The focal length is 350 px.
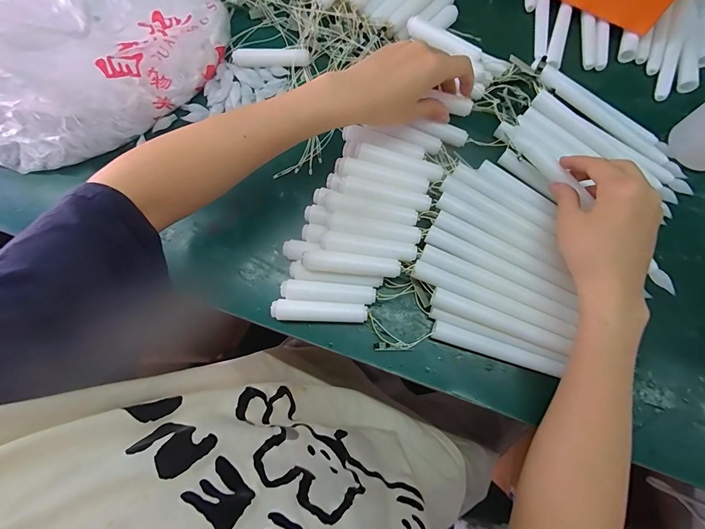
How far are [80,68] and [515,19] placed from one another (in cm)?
49.6

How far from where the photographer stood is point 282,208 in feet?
1.236

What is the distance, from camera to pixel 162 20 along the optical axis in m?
0.382

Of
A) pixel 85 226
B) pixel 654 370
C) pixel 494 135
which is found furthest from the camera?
pixel 494 135

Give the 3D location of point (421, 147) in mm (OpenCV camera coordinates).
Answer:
(73, -124, 366)

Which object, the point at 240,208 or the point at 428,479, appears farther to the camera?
the point at 428,479

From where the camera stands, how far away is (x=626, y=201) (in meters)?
0.247

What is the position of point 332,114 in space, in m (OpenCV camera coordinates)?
(-0.017, -0.129, 0.299)

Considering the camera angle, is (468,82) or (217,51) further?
(217,51)

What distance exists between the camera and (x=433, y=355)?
318 mm

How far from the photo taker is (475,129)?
369 mm

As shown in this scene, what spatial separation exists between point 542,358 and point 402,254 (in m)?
0.151

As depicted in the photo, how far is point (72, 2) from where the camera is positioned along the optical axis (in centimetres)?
27.6

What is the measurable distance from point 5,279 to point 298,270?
20.0 centimetres

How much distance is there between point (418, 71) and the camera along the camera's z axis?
29.9 cm

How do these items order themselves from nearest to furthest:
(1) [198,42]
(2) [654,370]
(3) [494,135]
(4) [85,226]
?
(4) [85,226] < (2) [654,370] < (3) [494,135] < (1) [198,42]

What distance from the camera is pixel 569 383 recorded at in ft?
0.850

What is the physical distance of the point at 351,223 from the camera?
32.9 centimetres

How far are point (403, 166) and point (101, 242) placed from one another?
0.260m

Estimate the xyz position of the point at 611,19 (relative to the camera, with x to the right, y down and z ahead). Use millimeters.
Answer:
(287, -272, 386)

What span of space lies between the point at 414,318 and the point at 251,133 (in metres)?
0.219

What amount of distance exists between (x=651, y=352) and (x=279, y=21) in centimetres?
54.7

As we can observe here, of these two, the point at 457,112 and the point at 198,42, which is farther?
the point at 198,42
